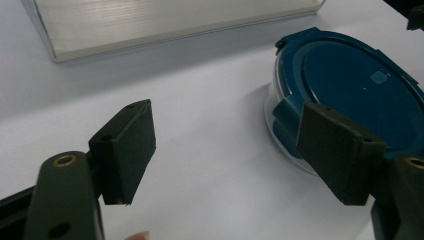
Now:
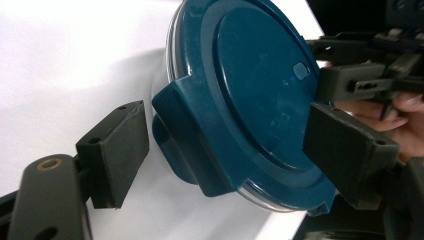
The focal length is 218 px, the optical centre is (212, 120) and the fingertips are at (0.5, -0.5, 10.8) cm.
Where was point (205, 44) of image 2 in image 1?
[296, 76]
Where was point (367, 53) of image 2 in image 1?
out of view
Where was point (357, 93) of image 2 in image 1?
out of view
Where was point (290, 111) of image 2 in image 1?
[370, 109]
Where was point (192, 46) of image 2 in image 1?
[289, 79]
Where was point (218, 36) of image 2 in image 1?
[304, 69]
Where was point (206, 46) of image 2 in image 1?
[297, 77]
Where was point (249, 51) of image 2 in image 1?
[328, 74]
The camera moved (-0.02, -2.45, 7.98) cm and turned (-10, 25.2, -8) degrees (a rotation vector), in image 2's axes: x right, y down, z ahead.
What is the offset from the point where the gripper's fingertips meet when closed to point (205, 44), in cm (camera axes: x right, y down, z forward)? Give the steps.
Same point in image 1: (296, 76)
Lens distortion: small
Corrected for the turn = (296, 76) rotated by (10, -25.2, 8) degrees = (206, 44)
Shift in x = 206 - 205 = 1 px, too small to triangulate
Depth by eye ≈ 10.5 cm
Right of the camera = (x - centre x) × depth / focal length = (205 - 212) × 10.5 / 218 = -0.3 cm
Down from the camera = (y - centre y) × depth / focal length = (44 - 120) × 10.5 / 218 = -3.7 cm
Offset = (right, down, depth) - fingertips = (-0.3, -3.7, 10.5) - (0.5, -0.5, 10.8) = (-0.8, -3.2, -0.3) cm
Would closing now pinch that exact spot? no
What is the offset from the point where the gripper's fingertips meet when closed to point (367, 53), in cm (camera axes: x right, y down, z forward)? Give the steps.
Same point in image 1: out of view, so can't triangulate
Depth by eye ≈ 19.1 cm
Right of the camera ≈ 13.8 cm
Down from the camera ≈ -5.9 cm
Offset = (right, down, depth) - fingertips = (13.8, -5.9, 19.1) - (0.5, -0.5, 10.8) = (13.3, -5.4, 8.3) cm
Would closing now pinch that exact spot? no
